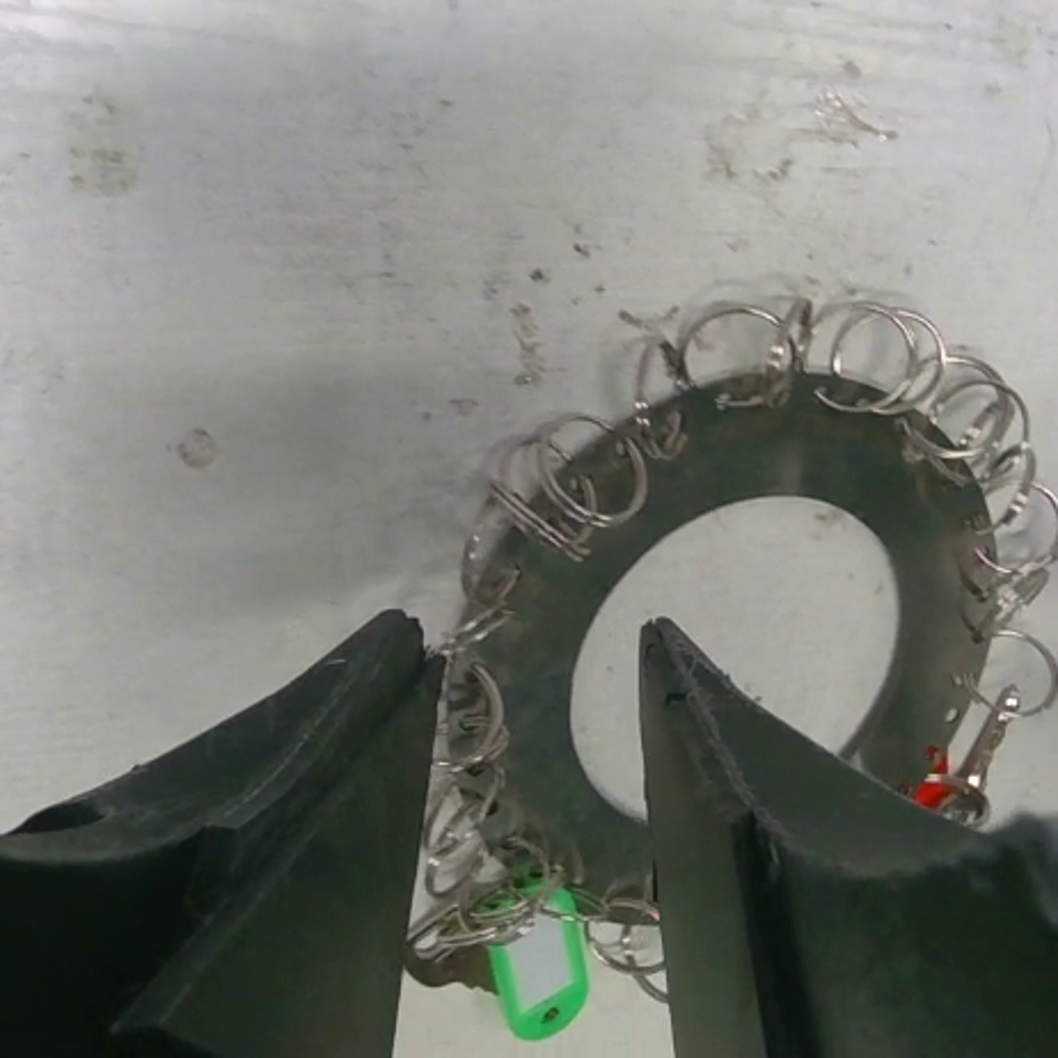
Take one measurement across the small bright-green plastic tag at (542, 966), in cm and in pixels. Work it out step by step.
Physical size: about 2.4 cm
Edge pixels: (492, 978), (584, 958)
Apparent size = sqrt((584 - 492)^2 + (978 - 958)^2) = 94 px
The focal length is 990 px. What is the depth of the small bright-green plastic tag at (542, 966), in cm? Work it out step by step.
Depth = focal length * physical size / apparent size = 990 * 2.4 / 94 = 25.3 cm
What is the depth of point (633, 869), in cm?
23.9
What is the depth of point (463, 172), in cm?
17.0
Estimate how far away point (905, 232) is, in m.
0.20
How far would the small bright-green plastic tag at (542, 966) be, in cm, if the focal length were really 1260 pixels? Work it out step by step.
Depth = focal length * physical size / apparent size = 1260 * 2.4 / 94 = 32.2 cm
